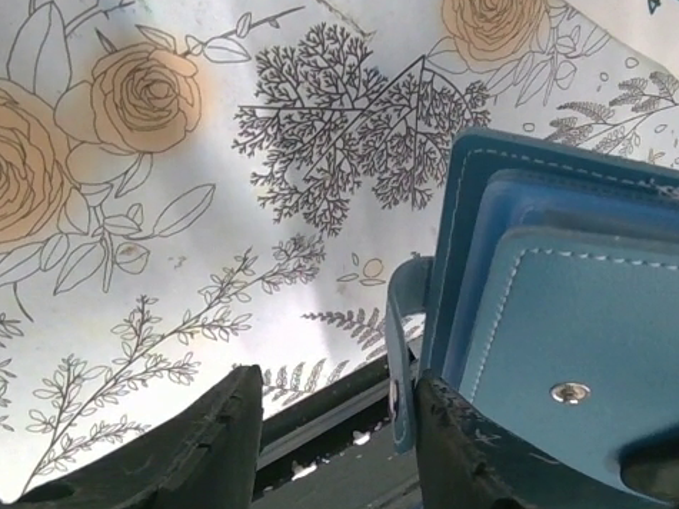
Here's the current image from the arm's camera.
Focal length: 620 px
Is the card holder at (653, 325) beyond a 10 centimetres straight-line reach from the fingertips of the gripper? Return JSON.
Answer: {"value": false}
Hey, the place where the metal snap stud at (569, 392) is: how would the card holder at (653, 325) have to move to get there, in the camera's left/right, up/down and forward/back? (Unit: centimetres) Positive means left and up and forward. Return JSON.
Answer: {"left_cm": 0.8, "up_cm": -1.6, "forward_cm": 2.2}
